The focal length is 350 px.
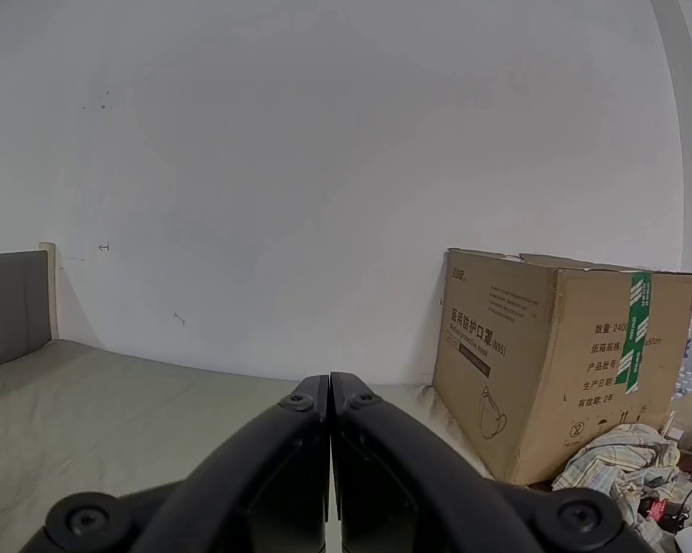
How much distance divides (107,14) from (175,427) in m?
1.62

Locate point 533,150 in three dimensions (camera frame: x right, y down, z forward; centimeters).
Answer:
(72.7, -46.3, 114.6)

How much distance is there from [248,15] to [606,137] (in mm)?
1581

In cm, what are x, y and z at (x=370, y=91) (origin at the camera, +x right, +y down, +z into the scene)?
(8.8, -64.2, 109.0)

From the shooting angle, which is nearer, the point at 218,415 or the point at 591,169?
the point at 218,415

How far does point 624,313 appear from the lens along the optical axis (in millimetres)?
596

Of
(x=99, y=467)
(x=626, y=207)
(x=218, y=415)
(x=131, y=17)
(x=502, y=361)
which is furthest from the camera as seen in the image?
(x=626, y=207)

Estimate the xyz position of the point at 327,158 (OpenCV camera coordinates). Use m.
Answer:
(-0.062, -0.395, 1.116)

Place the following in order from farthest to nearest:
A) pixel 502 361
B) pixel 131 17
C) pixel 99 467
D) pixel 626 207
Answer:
pixel 626 207
pixel 131 17
pixel 502 361
pixel 99 467

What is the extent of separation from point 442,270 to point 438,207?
0.718ft

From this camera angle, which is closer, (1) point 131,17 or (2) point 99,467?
(2) point 99,467

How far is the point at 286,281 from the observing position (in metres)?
1.16

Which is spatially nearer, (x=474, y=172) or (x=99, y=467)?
(x=99, y=467)

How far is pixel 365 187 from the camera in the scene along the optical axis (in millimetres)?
1138

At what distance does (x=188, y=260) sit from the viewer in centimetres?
112.9

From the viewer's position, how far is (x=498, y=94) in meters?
1.11

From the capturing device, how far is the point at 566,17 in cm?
105.7

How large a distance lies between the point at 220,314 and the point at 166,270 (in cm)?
25.0

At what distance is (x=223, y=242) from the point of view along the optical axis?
44.49 inches

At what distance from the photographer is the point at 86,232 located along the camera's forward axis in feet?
3.56

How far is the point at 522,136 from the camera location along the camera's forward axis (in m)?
1.14

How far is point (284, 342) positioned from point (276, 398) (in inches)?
8.59

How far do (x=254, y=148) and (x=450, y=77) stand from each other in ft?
2.51
